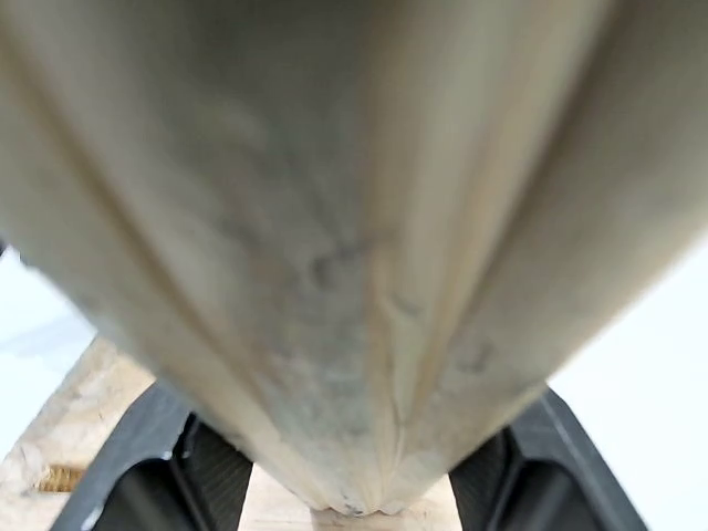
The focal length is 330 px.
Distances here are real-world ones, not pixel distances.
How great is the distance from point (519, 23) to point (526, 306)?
0.032 meters

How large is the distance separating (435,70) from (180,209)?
3.3 cm

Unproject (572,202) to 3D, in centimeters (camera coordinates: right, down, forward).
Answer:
(2.6, -1.0, 3.9)

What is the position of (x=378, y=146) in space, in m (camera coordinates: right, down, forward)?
(0.003, -0.015, 0.037)

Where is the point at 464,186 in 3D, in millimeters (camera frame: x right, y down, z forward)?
(13, -12, 39)

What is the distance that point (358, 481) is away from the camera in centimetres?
6.9

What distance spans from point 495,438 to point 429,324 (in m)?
0.029

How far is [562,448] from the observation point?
0.175ft

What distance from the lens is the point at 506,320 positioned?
0.047 metres

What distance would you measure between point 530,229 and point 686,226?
2.0 centimetres

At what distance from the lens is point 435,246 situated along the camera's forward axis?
42mm

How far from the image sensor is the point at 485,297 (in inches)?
1.77

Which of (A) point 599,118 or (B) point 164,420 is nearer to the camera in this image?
(A) point 599,118

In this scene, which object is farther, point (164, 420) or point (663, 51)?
point (164, 420)

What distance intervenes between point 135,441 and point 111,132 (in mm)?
48

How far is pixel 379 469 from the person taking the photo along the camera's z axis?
6.7cm

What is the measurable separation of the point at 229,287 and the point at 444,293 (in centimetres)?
2.9

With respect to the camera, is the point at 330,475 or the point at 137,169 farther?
the point at 330,475

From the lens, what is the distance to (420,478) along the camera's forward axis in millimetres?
70

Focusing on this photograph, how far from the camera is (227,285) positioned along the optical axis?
4.5 centimetres

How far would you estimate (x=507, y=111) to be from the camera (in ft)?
0.120
